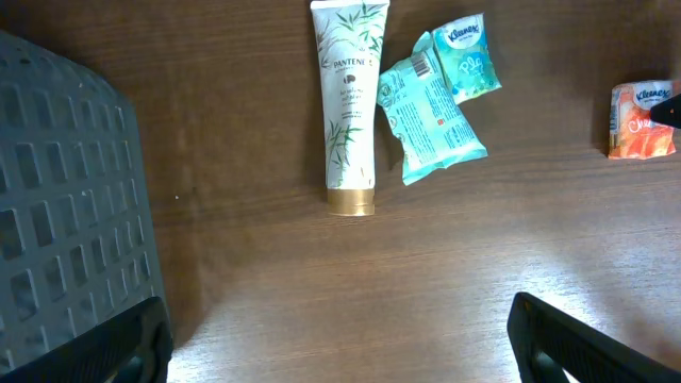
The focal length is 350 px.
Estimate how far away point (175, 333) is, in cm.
40.1
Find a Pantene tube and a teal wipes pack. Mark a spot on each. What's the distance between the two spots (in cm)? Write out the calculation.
Pantene tube: at (348, 19), depth ≈ 32.9 cm
Teal wipes pack: at (431, 129), depth ≈ 32.8 cm
Gap in the image plane ≈ 13.1 cm
Depth gap = 32.9 - 32.8 = 0.1 cm
Distance = √(gap in the image plane² + depth gap²) = √(13.1² + 0.1²) = 13.1 cm
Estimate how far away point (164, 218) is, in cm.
38.0
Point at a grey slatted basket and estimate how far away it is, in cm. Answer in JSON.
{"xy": [79, 259], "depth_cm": 24.2}
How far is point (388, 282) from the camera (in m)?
0.394
